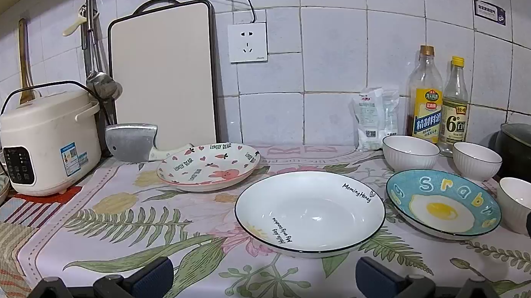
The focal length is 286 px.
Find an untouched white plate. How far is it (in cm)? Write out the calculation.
Location: (310, 213)
Opposite edges: (233, 213), (385, 213)
Apparent span = 385 - 233 = 152 px
Physical span ~ 19.9 cm
Distance = focal length * physical span / apparent span = 286 * 19.9 / 152 = 37.4 cm
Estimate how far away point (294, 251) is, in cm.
30.8
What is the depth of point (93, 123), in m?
0.61
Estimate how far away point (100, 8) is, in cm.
54.4
